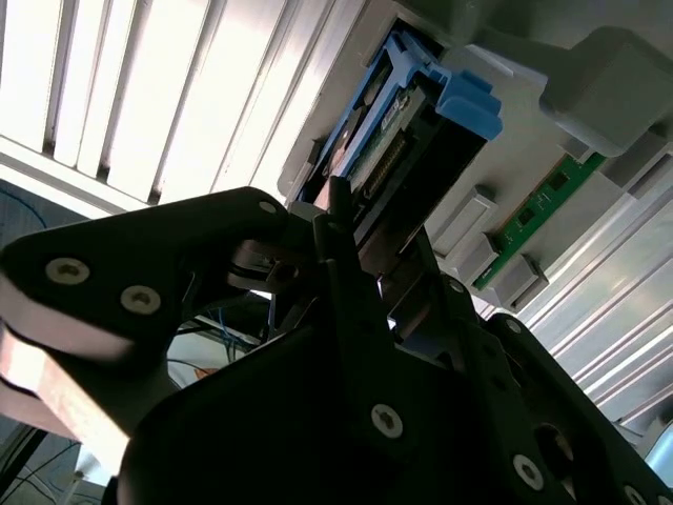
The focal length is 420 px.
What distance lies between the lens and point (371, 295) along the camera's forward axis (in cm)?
9.2

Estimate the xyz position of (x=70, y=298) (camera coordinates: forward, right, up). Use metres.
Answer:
(0.065, -0.042, -0.008)

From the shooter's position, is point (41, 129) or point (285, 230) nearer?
point (285, 230)

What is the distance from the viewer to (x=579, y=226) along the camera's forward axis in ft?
0.96

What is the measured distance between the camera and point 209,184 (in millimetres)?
313

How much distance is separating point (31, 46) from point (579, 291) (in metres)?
0.42

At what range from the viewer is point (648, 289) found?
12.75 inches

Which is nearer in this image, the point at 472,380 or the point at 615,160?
the point at 472,380

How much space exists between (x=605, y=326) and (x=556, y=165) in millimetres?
163

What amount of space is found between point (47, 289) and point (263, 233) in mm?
51

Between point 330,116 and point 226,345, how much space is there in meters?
1.20

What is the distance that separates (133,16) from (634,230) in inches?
14.36

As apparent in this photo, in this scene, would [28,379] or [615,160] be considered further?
[615,160]

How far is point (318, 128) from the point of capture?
0.27m

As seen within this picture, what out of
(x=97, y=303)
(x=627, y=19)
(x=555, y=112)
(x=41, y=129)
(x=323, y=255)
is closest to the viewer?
(x=97, y=303)

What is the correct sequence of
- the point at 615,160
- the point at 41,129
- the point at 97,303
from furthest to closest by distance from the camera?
the point at 41,129 > the point at 615,160 > the point at 97,303

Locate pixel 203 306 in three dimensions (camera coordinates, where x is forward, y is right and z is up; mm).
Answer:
(105, -33, -14)

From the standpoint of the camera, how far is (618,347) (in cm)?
35.7

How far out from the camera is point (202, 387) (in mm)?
66

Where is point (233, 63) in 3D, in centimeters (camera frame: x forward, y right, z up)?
(25.8, -6.3, 11.6)

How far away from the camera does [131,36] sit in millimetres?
253

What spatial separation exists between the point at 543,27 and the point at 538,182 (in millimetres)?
94

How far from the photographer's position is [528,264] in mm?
299
